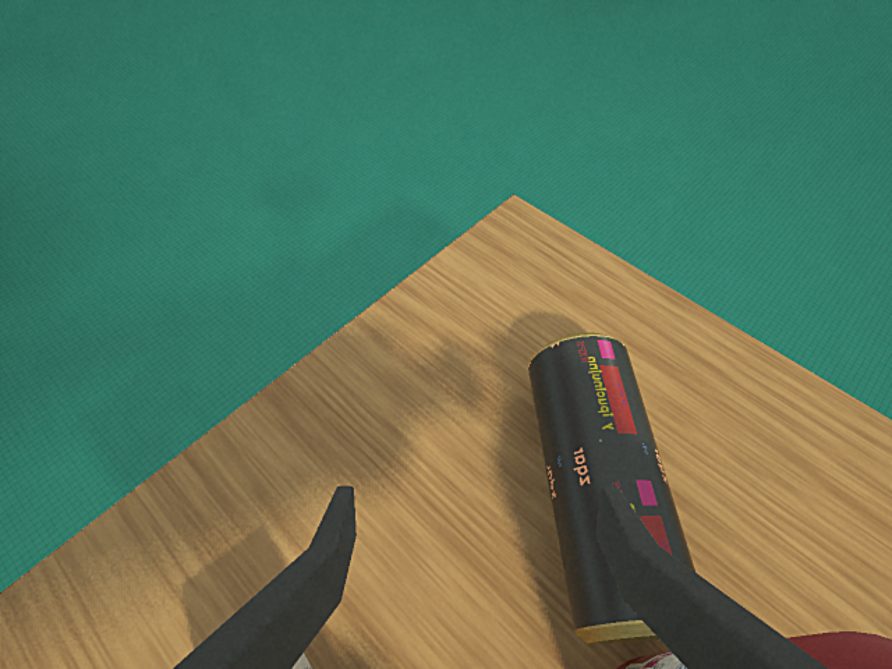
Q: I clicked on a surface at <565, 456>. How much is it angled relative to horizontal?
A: 53°
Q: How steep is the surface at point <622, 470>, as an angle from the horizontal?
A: 2°
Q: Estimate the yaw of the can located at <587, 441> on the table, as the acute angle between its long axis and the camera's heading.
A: 4°
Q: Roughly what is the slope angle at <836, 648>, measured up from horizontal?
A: 66°
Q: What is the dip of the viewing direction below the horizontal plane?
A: 56°
